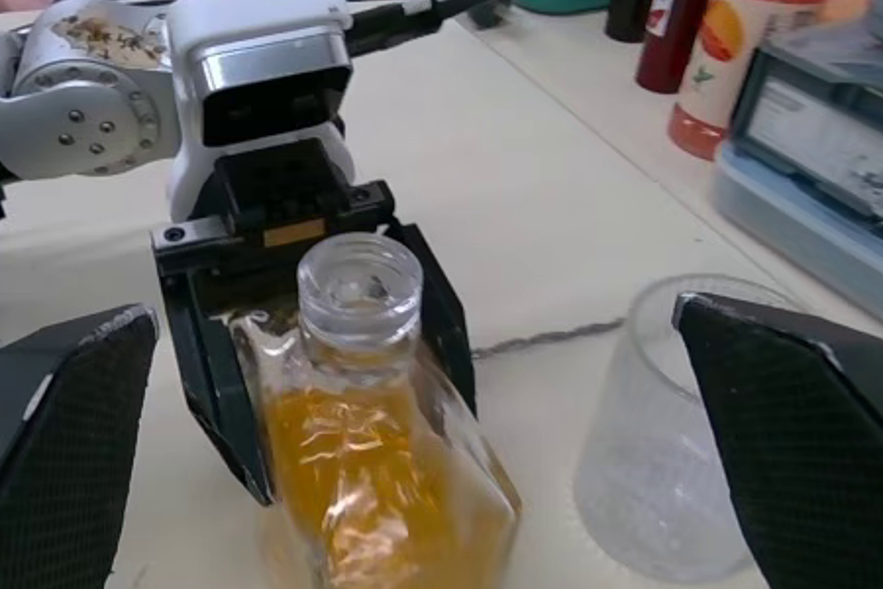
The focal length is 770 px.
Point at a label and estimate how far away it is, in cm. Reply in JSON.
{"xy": [740, 20], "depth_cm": 45.0}
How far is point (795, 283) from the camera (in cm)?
40.8
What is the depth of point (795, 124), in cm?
41.6
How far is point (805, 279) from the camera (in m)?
0.41
